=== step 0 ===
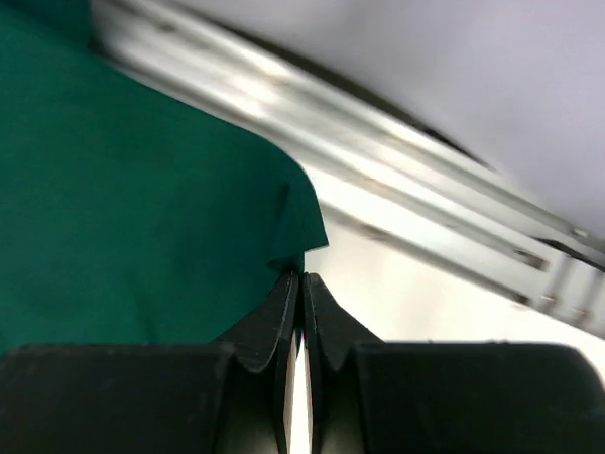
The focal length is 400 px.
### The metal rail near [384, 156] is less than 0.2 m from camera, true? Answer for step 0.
no

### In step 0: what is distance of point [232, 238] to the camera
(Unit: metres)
0.236

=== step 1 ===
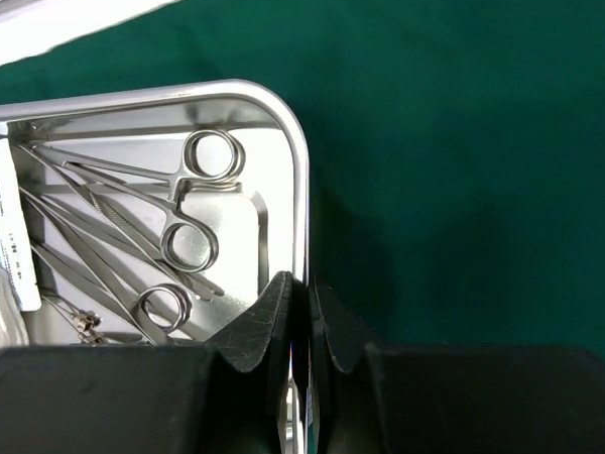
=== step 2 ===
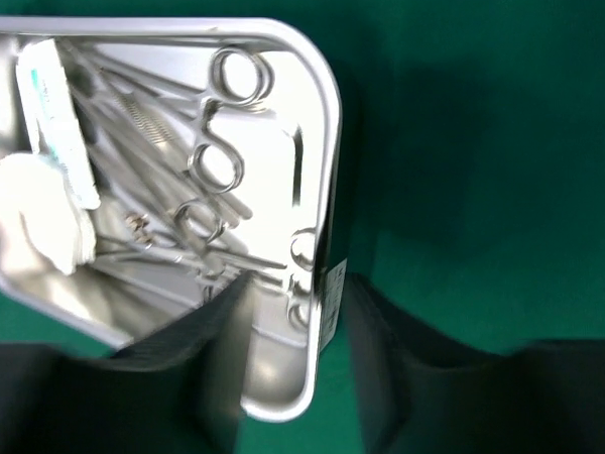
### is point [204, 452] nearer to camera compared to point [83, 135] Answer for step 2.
yes

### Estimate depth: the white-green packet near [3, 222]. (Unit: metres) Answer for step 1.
0.207

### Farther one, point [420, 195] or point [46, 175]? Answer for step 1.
point [46, 175]

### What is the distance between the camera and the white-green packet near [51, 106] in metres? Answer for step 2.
0.223

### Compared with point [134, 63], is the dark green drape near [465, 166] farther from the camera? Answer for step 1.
no

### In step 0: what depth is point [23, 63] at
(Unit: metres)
0.216

